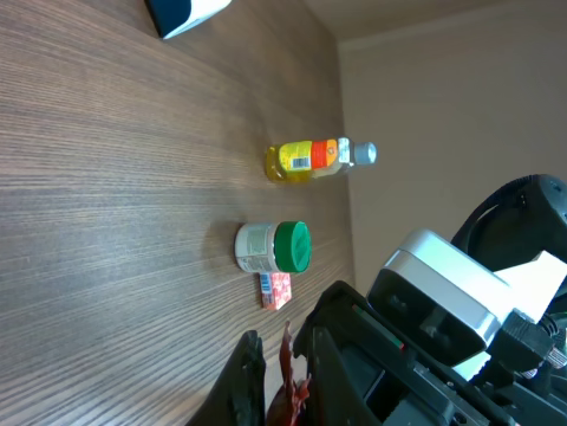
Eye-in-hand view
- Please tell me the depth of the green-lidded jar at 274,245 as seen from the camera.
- roughly 46.5 centimetres
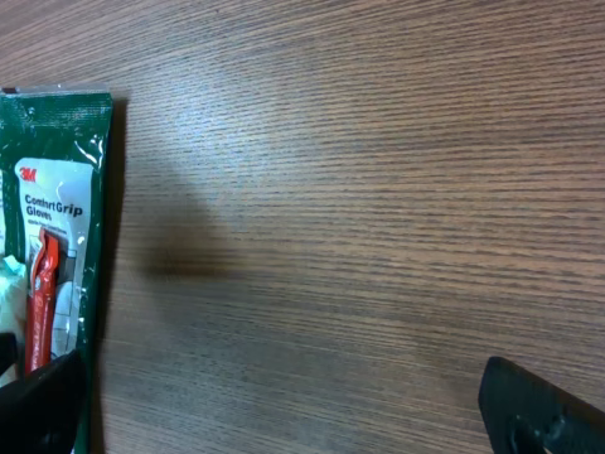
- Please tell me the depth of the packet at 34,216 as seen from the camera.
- roughly 23.2 centimetres
